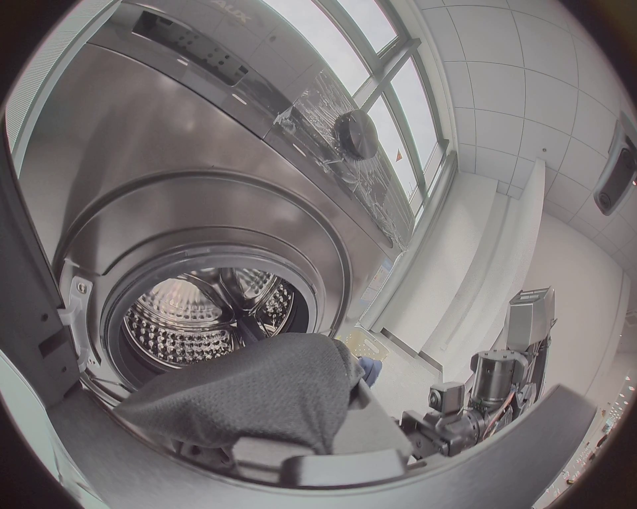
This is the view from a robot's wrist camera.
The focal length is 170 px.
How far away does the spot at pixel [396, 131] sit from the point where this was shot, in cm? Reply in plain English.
The depth of the spot at pixel [396, 131] is 132.1 centimeters.

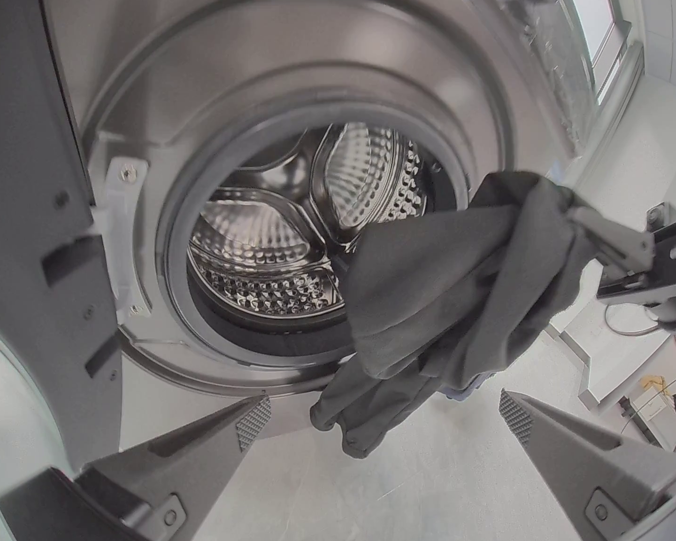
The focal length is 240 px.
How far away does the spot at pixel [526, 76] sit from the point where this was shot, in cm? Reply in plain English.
The depth of the spot at pixel [526, 76] is 14.6 centimeters.

